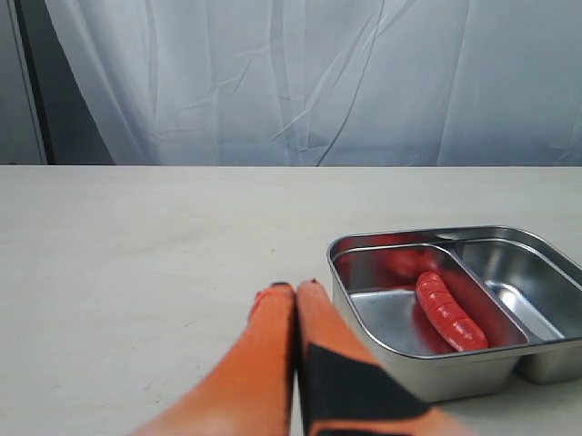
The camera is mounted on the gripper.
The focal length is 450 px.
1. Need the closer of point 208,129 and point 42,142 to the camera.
point 208,129
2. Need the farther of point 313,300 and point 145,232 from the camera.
point 145,232
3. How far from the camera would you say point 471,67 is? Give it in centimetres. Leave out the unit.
70.3
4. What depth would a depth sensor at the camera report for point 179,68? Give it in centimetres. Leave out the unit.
67.0
